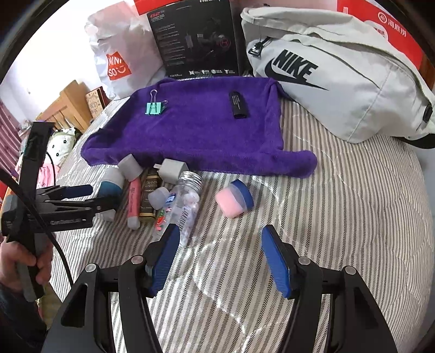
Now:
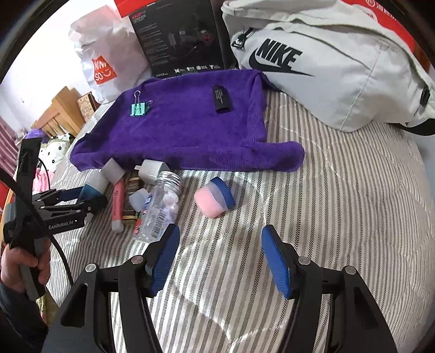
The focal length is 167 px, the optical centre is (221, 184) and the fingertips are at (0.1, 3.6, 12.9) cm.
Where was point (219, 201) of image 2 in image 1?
[240, 202]
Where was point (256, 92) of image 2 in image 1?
[272, 101]
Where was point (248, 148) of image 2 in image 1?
[269, 155]
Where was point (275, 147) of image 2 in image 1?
[293, 155]
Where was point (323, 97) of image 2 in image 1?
[335, 110]
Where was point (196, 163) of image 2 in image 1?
[216, 166]
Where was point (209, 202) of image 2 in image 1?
[230, 203]
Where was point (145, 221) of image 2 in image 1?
[168, 219]
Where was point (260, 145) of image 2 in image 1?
[279, 153]
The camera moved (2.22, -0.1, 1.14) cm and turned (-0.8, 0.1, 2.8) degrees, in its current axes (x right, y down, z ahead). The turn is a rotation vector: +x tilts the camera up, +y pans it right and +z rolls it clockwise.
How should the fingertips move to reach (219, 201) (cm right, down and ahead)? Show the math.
Match in image 1: (240, 202)
Lens distortion: small
With the camera's turn undone = (240, 202) rotated by (0.8, -0.1, -2.8) degrees = (240, 199)
Parallax in x = 240 − 219 = 21 px
Pixels from centre = 240 − 221 = 19 px
Depth = (focal length × move right − pixels from centre × move ahead) / parallax = (167 × 2.22 − 19 × 1.14) / 21 = (370.74 − 21.66) / 21 = 349.08 / 21 = 16.6 cm
Right of the camera = (x − centre x) × depth / focal length = (219 − 221) × 16.6 / 167 = -0.2 cm
Down from the camera = (y − centre y) × depth / focal length = (201 − 184) × 16.6 / 167 = 1.7 cm
Offset = (right, down, depth) − fingertips = (-0.2, 1.7, 16.6) − (0.1, 3.6, 12.9) = (-0.3, -1.9, 3.7) cm
Between the fingers? no
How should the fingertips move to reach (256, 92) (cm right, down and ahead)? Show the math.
Match in image 1: (272, 101)
Lens distortion: too large to triangulate
Depth ≈ 21.7 cm
Right of the camera ≈ 5.2 cm
Down from the camera ≈ -13.6 cm
Offset = (right, down, depth) − fingertips = (5.2, -13.6, 21.7) − (0.1, 3.6, 12.9) = (5.1, -17.2, 8.8) cm
Between the fingers? no
